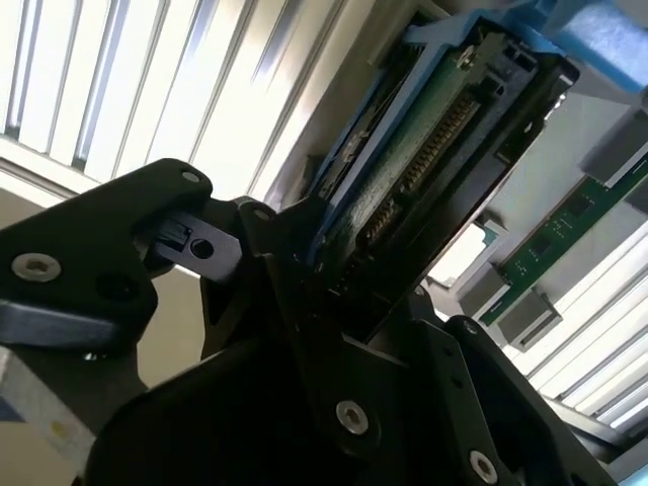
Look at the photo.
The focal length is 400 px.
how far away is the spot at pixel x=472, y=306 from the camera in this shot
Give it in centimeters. 27.1 centimeters
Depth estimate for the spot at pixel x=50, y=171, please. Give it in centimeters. 25.2 centimeters
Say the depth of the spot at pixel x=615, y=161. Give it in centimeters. 22.4 centimeters
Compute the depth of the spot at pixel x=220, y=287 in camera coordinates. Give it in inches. 3.9 inches
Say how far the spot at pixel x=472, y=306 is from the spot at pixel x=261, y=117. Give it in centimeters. 18.4 centimeters
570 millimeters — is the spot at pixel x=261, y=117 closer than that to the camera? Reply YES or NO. YES
